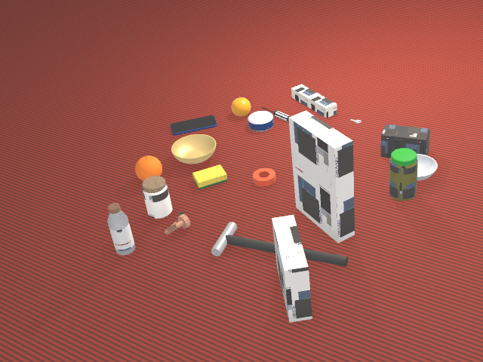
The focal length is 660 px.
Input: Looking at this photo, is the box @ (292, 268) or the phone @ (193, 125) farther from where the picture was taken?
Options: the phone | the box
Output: the phone
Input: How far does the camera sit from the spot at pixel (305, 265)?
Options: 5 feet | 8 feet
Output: 5 feet
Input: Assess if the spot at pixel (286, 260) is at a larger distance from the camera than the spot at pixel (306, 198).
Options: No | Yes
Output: No
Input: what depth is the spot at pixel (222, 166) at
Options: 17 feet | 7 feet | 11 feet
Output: 7 feet
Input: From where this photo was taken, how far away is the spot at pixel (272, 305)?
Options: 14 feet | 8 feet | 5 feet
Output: 5 feet
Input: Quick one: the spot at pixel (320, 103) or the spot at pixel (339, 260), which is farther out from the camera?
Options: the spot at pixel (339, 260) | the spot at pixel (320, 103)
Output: the spot at pixel (320, 103)
